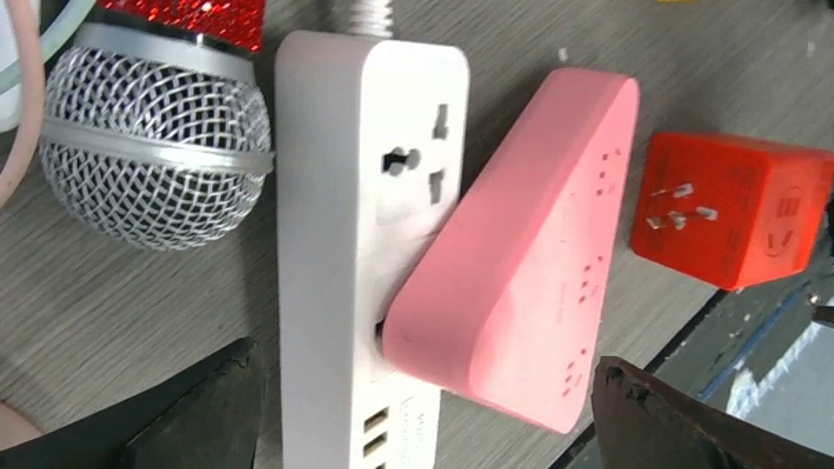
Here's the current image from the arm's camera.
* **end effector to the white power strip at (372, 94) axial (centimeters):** 5.1
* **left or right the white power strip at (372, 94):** left
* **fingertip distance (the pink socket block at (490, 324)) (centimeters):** 2.3
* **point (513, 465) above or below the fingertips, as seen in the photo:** below
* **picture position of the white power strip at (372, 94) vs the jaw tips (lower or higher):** higher
